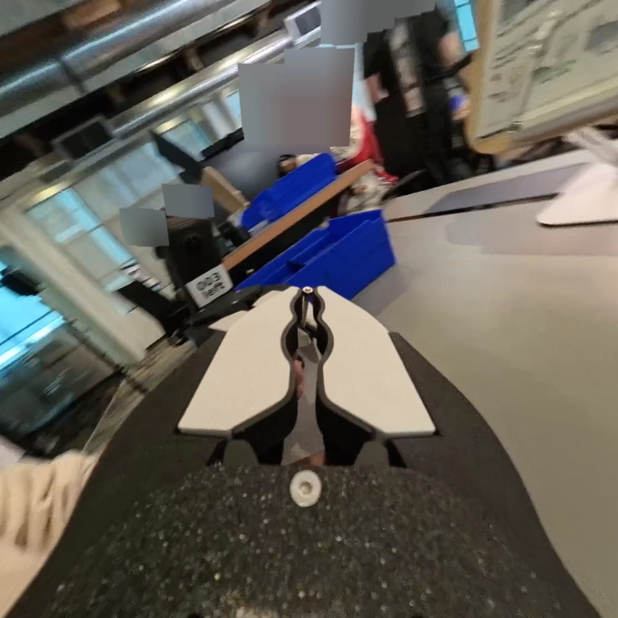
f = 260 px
1. What distance is the spot at pixel (x=20, y=70) from the camera at, in centimeters? Answer in a sentence.
Relative to the camera, the spot at pixel (x=20, y=70) sits at a depth of 212 centimeters.
2. What distance is the spot at pixel (x=466, y=301) from the camera at, in centimeters? Answer in a sentence.
Relative to the camera, the spot at pixel (x=466, y=301) sits at a depth of 30 centimeters.
3. What distance is the spot at pixel (x=280, y=216) from the camera at, in centimeters? Answer in a sentence.
Relative to the camera, the spot at pixel (x=280, y=216) sits at a depth of 94 centimeters.
4. What distance is the spot at pixel (x=78, y=264) from the camera at, in centimeters? Answer in a sentence.
Relative to the camera, the spot at pixel (x=78, y=264) sits at a depth of 416 centimeters.
5. What distance is the spot at pixel (x=5, y=282) from the camera at, in centimeters? Answer in a sentence.
Relative to the camera, the spot at pixel (x=5, y=282) sits at a depth of 267 centimeters.
6. What distance is the spot at pixel (x=157, y=28) from the camera at, in centimeters? Answer in a sentence.
Relative to the camera, the spot at pixel (x=157, y=28) sits at a depth of 244 centimeters.
7. The spot at pixel (x=531, y=87) is how far from the camera, in centimeters? Answer in a sentence.
The spot at pixel (x=531, y=87) appears at a camera distance of 27 centimeters.
